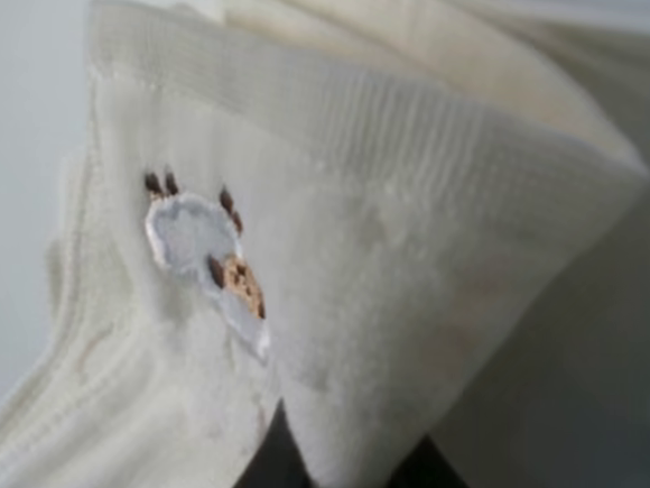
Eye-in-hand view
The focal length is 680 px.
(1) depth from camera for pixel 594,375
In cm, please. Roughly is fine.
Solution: approximately 11 cm
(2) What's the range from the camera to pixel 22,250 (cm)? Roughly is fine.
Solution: approximately 27 cm
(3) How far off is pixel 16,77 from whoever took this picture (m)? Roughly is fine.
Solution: approximately 0.27 m
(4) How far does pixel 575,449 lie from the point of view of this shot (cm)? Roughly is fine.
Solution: approximately 12 cm
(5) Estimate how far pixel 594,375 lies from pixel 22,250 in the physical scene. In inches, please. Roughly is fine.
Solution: approximately 9 in
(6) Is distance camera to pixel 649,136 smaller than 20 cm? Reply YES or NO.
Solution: YES
